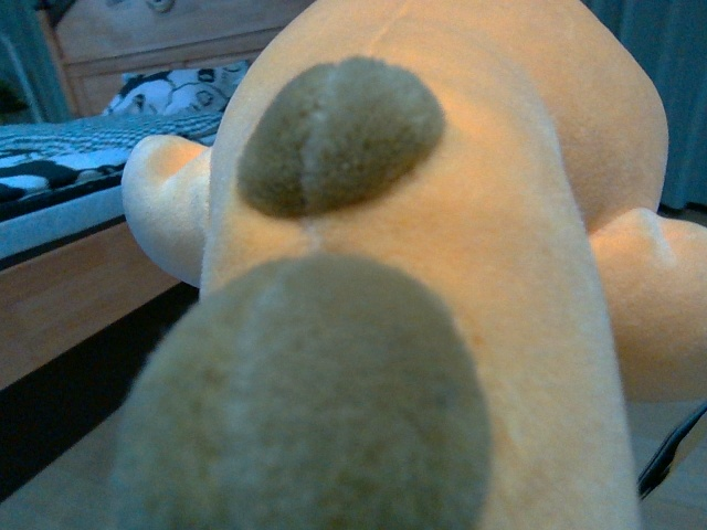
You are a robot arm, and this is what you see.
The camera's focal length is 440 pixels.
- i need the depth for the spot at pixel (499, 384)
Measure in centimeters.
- About 6.8 centimeters.
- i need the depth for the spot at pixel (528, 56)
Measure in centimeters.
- About 10.3 centimeters.
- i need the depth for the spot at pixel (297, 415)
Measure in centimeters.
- About 6.1 centimeters.
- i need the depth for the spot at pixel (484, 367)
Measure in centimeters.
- About 6.8 centimeters.
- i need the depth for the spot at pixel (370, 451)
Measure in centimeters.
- About 6.0 centimeters.
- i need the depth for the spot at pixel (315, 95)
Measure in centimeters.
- About 7.4 centimeters.
